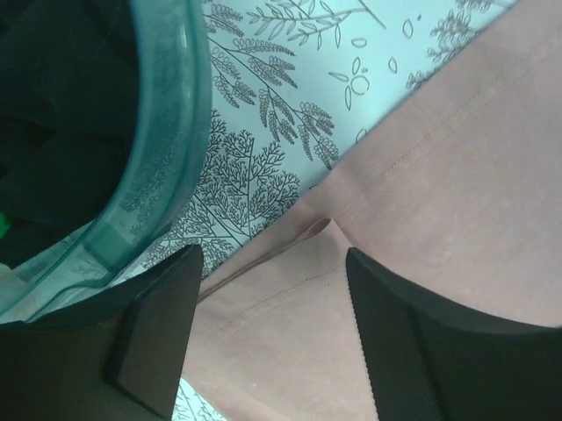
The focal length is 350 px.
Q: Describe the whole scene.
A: Two dark gripper fingers reach in from the bottom edge, on either side of a fold in a dusty-pink fabric. The fabric lies on a pale surface printed with dark plant drawings. On the left is the curved, teal-tinted translucent rim of a container with dark material inside.
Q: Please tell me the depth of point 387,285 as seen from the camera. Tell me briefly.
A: 9.9 centimeters from the camera.
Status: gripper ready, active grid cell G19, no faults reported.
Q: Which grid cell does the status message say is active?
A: The active grid cell is G19.
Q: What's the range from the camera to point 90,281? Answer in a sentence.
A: Point 90,281 sits about 17.1 centimeters away.
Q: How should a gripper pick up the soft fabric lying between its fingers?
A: Pinch the raised fold gently and lift slowly so the fabric doesn't slip or drag.
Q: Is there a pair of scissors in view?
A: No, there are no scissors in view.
